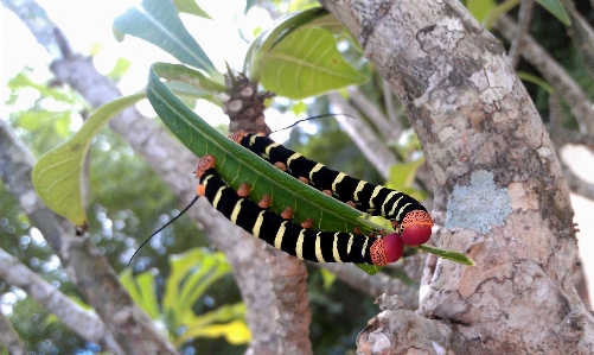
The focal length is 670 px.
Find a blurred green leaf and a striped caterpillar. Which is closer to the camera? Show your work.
Blurred green leaf: at (70, 164), depth ~ 44.3 cm
Striped caterpillar: at (291, 229), depth ~ 36.7 cm
Compare the depths: 36.7 < 44.3
Answer: striped caterpillar
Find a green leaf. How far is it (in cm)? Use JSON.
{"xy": [249, 165], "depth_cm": 34.0}
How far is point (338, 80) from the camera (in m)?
0.531
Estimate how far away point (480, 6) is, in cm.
51.5
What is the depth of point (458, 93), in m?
0.338
